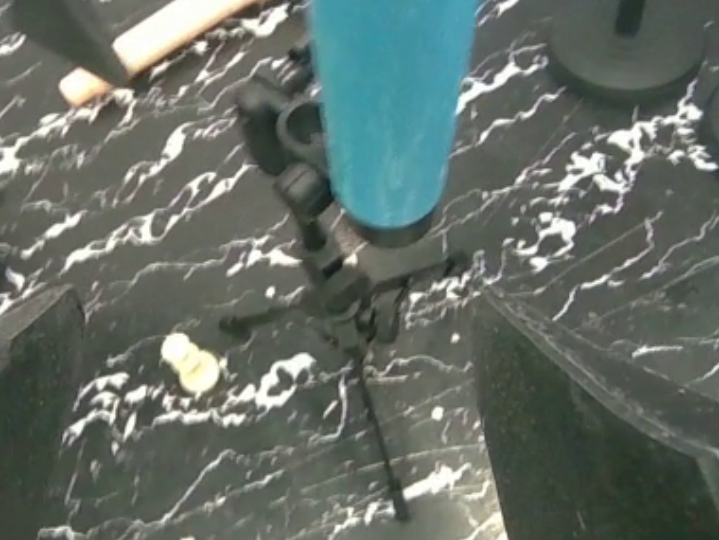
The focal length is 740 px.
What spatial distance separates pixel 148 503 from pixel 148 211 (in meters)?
0.211

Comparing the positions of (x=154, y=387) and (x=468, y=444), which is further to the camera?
(x=154, y=387)

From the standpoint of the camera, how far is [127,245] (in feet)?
1.767

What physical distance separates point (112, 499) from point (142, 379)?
76 mm

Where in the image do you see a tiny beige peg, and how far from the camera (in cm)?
[186, 360], 44.6 cm

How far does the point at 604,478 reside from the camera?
94mm

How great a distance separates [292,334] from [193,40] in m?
0.292

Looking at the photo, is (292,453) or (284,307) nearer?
(292,453)

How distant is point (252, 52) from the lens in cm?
60.7

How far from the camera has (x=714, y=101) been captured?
0.512 meters

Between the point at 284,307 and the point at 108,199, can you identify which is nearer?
the point at 284,307

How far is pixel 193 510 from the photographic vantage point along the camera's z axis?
44.9cm

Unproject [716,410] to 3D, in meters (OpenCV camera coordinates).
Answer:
(0.041, 0.016, 0.093)

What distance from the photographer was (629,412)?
0.294 ft

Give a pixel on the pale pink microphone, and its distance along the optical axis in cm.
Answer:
[186,21], 59.8 cm

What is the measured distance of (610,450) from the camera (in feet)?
0.300

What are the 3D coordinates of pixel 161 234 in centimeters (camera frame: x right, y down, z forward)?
(-14.7, -2.7, 53.9)

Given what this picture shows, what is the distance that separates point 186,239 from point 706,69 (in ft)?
1.284

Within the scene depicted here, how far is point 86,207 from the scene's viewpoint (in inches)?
22.00
